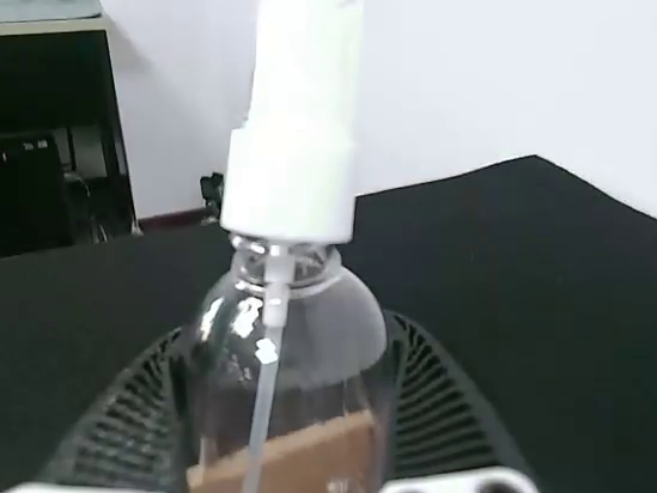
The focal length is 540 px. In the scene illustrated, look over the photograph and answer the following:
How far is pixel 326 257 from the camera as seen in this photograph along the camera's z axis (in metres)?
0.103

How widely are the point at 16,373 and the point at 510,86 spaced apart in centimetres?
43.3

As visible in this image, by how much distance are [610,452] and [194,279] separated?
21.6 centimetres

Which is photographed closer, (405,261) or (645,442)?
(645,442)

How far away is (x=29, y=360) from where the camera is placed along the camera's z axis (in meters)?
0.251

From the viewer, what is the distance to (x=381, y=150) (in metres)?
0.706

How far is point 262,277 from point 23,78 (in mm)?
1464

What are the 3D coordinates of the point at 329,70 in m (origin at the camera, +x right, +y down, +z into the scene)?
(0.000, -0.030, 0.091)

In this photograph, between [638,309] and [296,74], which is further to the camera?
[638,309]

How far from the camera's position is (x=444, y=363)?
0.105m

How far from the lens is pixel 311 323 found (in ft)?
0.337

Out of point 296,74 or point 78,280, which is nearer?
point 296,74

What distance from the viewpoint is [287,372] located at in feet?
0.335

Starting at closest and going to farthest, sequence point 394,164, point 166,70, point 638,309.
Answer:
point 638,309, point 394,164, point 166,70

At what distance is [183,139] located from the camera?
4.964 ft

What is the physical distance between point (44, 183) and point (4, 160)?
0.100 metres

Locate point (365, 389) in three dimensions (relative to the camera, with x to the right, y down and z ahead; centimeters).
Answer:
(0.7, 2.8, 10.5)

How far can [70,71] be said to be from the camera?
4.356ft

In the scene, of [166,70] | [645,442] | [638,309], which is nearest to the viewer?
[645,442]

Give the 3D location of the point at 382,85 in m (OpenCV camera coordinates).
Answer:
(0.066, -0.196, 0.659)

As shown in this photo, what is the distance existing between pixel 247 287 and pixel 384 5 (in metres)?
0.574

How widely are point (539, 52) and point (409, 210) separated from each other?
0.622 ft

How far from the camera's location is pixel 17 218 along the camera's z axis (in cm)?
133.7
